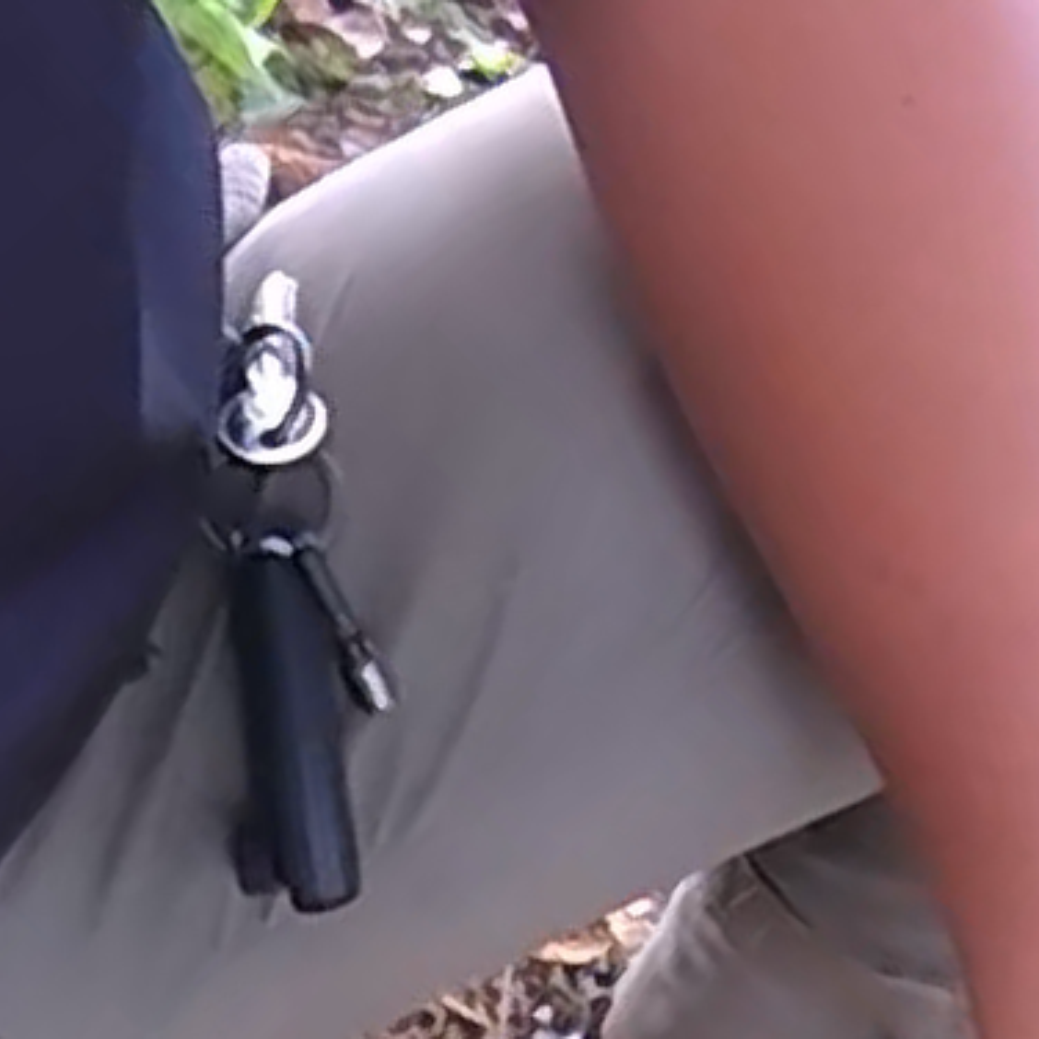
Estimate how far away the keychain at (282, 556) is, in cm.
35.9
